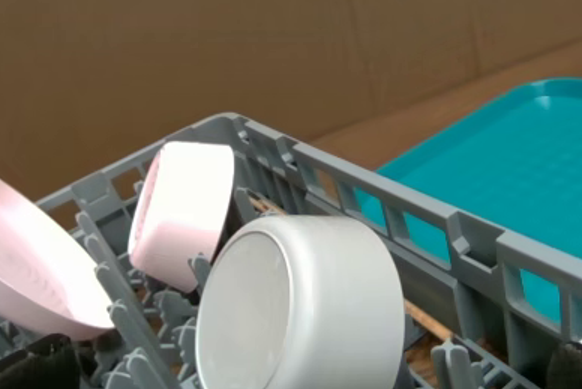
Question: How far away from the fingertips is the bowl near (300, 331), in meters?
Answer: 0.096 meters

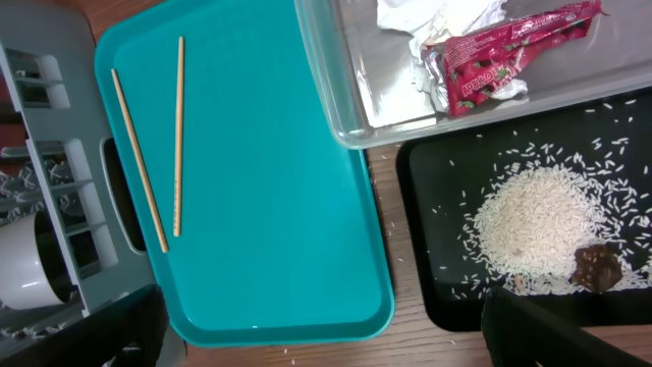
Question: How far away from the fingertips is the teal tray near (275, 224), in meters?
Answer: 0.292 meters

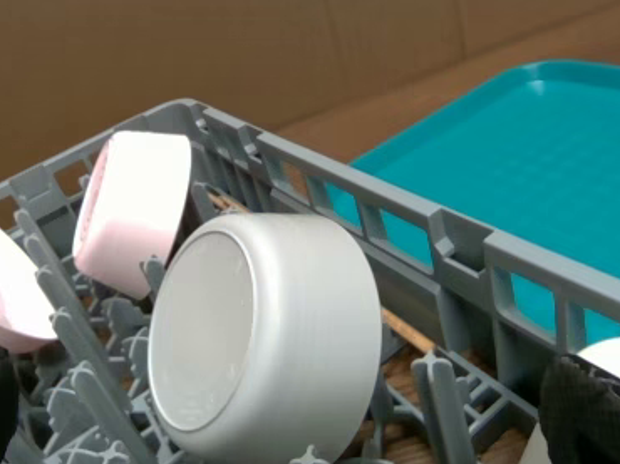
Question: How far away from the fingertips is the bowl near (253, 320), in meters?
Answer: 0.102 meters

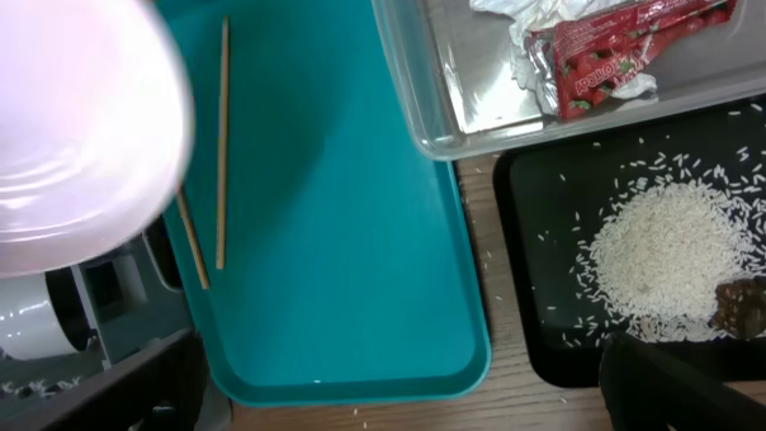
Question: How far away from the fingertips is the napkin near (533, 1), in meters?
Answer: 0.269 meters

